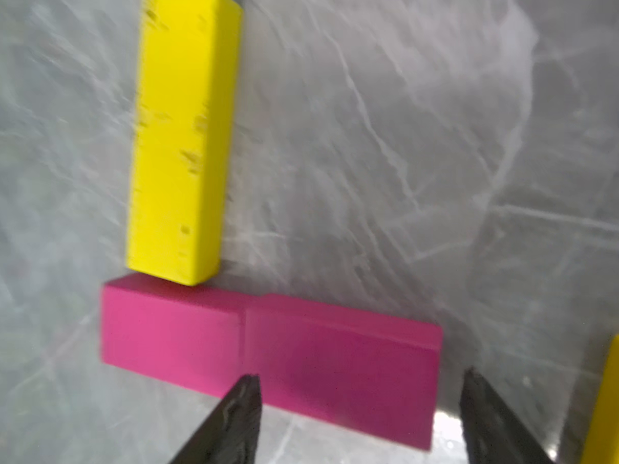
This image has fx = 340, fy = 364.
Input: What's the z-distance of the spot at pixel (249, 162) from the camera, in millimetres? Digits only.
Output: 123
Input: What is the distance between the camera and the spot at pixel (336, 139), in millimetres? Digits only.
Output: 109
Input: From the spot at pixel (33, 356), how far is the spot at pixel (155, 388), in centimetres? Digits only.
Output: 7.0
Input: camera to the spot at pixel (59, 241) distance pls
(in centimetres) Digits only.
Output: 16.4
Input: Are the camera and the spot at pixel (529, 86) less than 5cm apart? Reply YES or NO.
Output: NO
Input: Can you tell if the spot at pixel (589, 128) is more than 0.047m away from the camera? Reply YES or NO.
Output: YES
